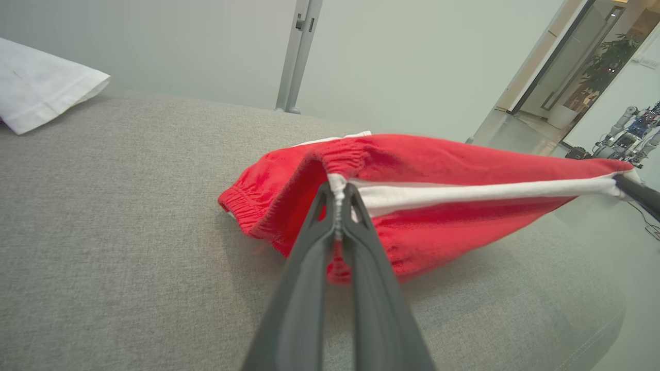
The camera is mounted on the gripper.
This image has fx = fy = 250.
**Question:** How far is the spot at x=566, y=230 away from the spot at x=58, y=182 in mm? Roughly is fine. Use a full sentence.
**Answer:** Measured point to point, the spot at x=566, y=230 and the spot at x=58, y=182 are 705 millimeters apart.

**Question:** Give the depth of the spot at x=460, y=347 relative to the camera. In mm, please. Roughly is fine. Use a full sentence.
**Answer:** Judging by eye, the spot at x=460, y=347 is 204 millimeters from the camera.

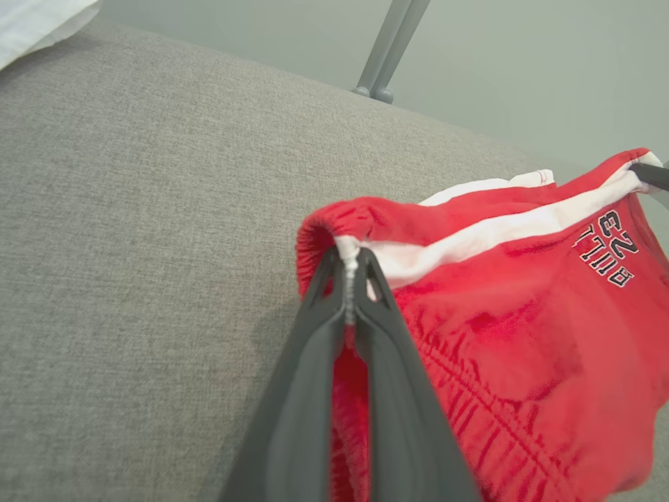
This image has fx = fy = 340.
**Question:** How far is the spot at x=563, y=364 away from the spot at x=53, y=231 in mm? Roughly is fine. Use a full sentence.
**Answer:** Measured point to point, the spot at x=563, y=364 and the spot at x=53, y=231 are 220 millimeters apart.

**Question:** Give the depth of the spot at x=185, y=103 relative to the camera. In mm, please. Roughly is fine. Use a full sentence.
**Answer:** Judging by eye, the spot at x=185, y=103 is 200 millimeters from the camera.

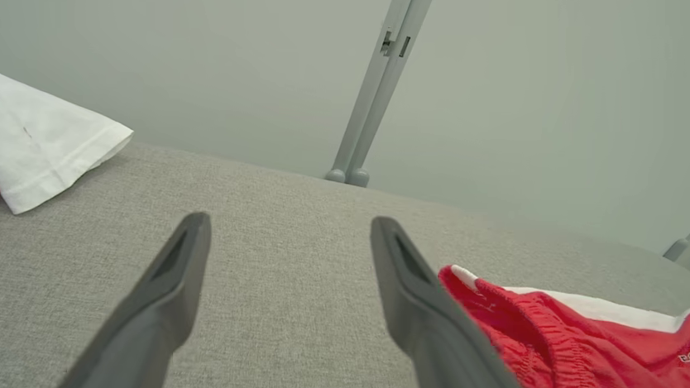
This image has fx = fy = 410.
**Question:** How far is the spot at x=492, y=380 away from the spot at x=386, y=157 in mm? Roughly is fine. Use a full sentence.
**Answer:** Measured point to point, the spot at x=492, y=380 and the spot at x=386, y=157 are 743 millimeters apart.

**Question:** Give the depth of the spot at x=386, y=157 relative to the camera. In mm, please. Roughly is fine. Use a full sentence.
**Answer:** Judging by eye, the spot at x=386, y=157 is 802 millimeters from the camera.

